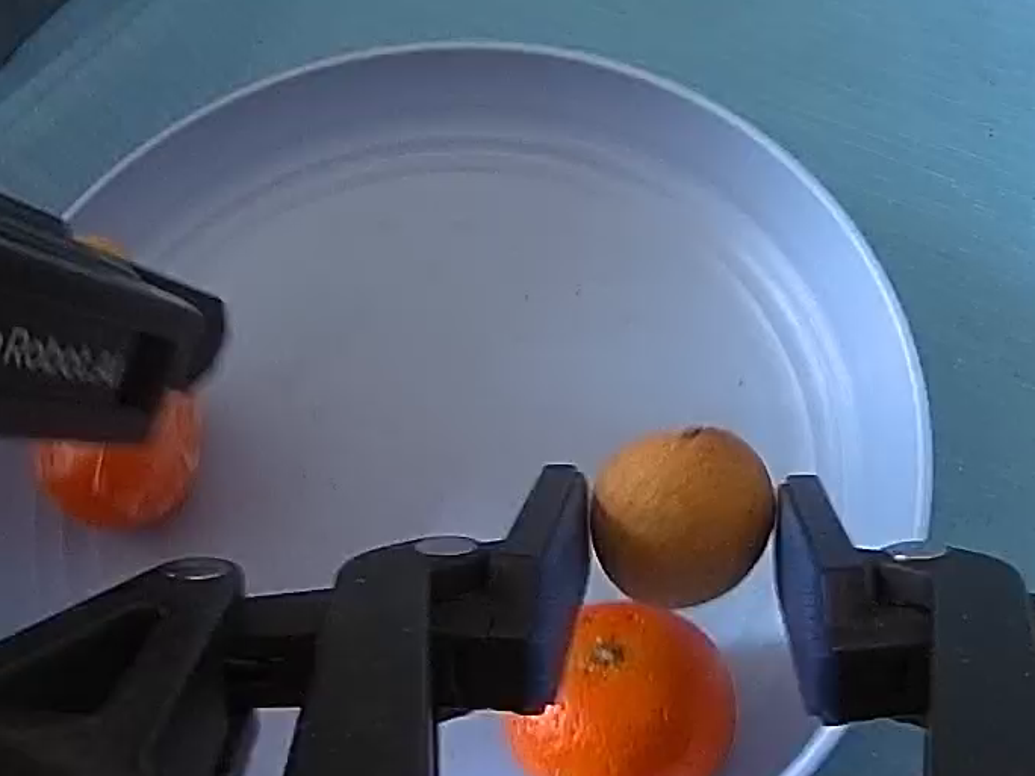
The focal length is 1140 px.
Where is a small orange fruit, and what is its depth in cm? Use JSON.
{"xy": [680, 499], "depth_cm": 12.9}
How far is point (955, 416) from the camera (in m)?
0.24
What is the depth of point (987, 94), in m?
0.30
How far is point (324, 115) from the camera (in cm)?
26.2
